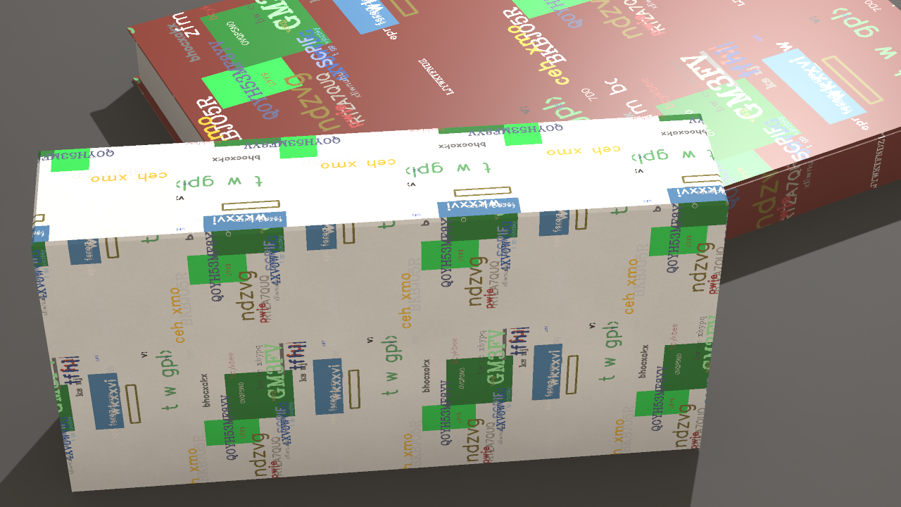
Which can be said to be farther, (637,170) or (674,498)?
(674,498)

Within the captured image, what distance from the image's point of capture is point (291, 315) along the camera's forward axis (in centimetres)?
54.3

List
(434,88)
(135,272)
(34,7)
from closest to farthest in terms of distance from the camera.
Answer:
(135,272)
(434,88)
(34,7)

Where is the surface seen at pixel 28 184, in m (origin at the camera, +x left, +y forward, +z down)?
(0.137, 0.680, -0.022)

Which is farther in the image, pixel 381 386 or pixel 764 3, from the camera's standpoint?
pixel 764 3

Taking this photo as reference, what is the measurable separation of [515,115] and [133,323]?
0.588ft

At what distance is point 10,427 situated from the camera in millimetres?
597

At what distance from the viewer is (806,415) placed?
60.2 centimetres

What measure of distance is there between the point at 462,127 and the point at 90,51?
0.225 meters

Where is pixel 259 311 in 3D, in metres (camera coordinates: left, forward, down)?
(0.049, 0.541, 0.015)

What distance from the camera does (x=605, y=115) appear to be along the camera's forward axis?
67.3 cm

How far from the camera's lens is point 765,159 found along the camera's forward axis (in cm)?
65.6

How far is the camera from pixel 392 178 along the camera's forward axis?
53.9 centimetres

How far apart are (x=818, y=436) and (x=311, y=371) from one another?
0.487 feet

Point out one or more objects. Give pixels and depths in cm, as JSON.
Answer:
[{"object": "box", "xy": [379, 298], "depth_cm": 54.2}]

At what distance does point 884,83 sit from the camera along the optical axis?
0.686 meters

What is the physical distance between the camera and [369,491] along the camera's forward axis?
0.580 meters

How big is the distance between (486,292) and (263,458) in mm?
83
